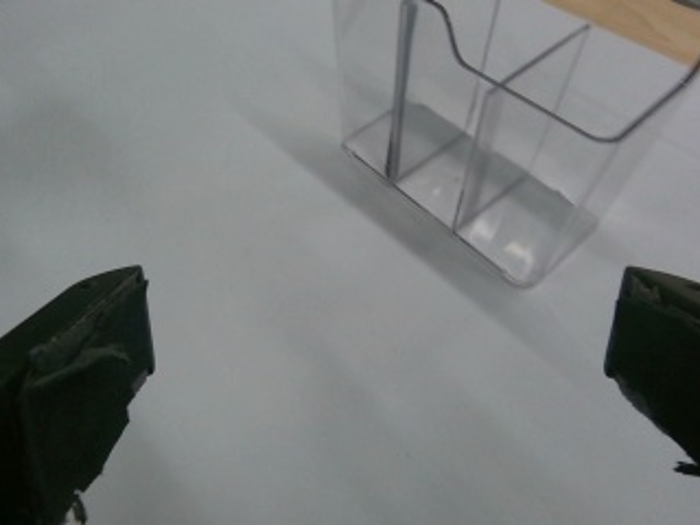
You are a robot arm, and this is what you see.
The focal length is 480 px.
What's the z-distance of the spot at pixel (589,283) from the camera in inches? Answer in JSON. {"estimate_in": 8.4}
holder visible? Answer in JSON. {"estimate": true}
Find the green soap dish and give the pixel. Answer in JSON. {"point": null}
